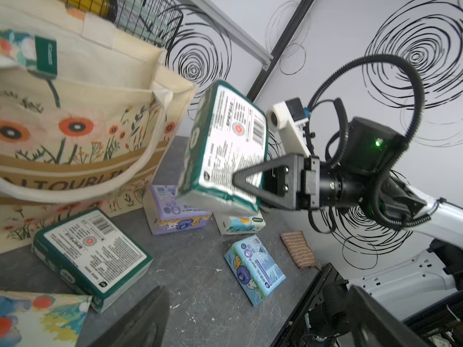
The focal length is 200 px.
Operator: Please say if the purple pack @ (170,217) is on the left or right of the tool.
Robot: Left
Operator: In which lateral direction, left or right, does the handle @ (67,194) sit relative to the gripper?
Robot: Left
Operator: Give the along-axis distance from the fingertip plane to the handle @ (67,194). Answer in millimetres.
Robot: 160 mm
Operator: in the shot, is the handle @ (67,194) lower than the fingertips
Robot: No
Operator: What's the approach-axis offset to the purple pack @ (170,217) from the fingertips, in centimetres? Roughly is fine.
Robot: 30 cm
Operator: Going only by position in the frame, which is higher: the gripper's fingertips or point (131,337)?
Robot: The gripper's fingertips
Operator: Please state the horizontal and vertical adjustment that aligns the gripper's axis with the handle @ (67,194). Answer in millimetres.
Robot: 247 mm left; 44 mm down
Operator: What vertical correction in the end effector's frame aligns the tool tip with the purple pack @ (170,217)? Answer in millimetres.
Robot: 178 mm down
